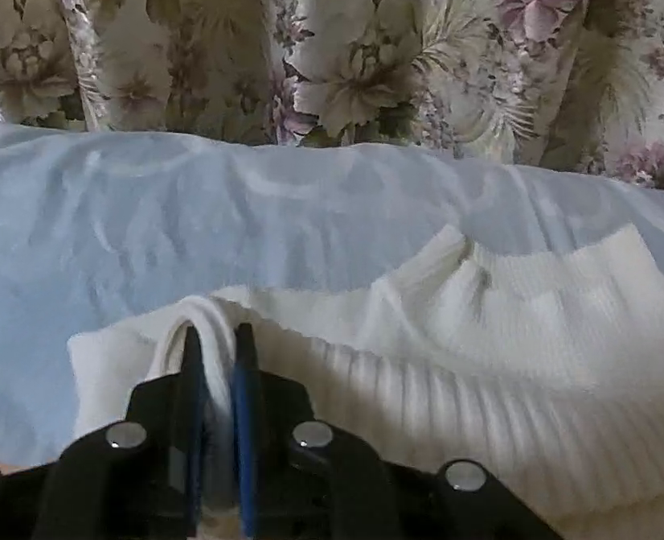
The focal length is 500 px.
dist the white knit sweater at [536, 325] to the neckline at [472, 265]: 0.048m
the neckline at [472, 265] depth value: 0.255m
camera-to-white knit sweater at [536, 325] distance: 0.233m
